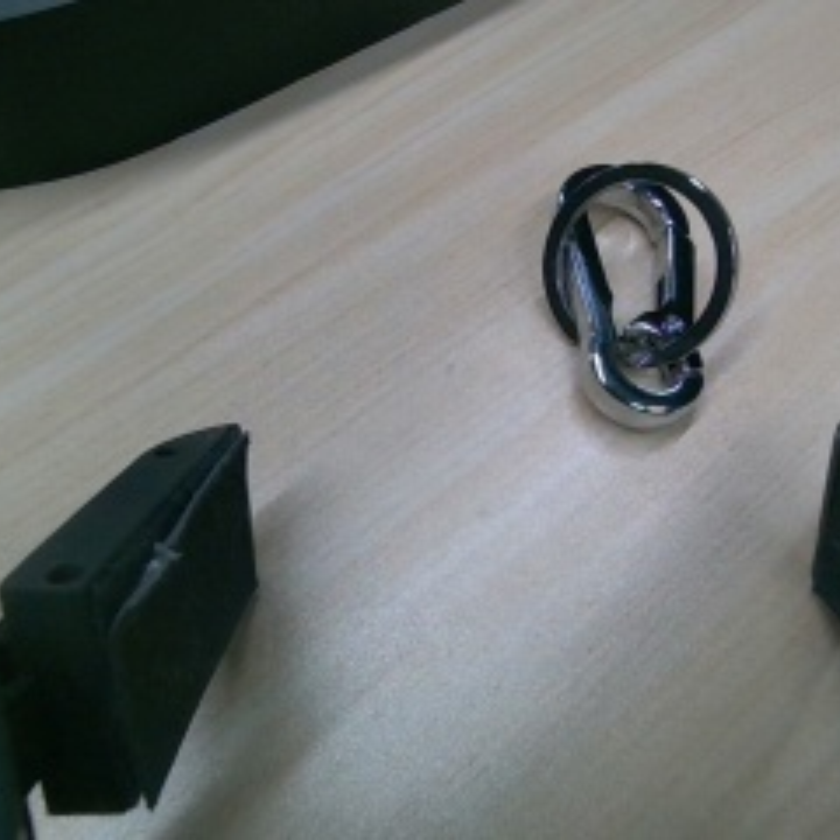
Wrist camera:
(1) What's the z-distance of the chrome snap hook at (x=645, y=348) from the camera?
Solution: 11.6 cm
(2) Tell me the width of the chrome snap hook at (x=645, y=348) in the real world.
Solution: 2.9 cm
